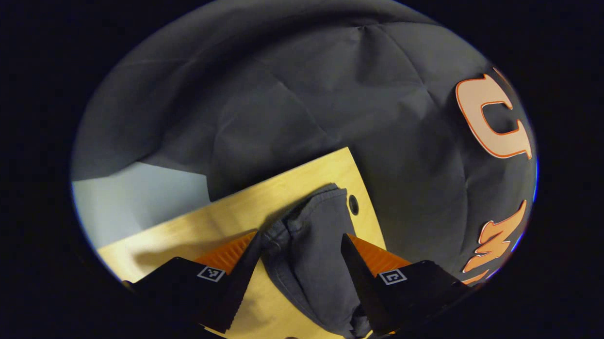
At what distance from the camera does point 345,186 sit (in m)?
0.360

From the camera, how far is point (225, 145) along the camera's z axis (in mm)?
571

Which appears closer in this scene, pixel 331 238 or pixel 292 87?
pixel 331 238

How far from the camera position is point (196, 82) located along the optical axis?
30.5 cm

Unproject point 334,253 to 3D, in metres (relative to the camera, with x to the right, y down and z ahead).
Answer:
(0.051, 0.153, 0.212)

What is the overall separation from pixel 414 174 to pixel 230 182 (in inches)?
28.95

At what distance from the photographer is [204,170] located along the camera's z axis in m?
0.668

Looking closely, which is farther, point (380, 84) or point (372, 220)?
point (372, 220)

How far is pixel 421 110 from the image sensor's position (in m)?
0.305

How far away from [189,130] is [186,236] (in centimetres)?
58.5

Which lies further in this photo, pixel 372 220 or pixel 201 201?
pixel 201 201

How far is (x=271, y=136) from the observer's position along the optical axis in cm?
52.9

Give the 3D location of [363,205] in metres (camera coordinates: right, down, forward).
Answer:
(0.178, 0.116, 0.414)

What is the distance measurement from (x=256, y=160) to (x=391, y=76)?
57.1cm

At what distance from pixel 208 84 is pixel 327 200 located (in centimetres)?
49.3

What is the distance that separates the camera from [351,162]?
0.445m

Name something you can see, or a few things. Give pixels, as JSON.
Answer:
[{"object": "jeans", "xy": [308, 257]}]

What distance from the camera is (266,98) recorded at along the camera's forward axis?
0.435m
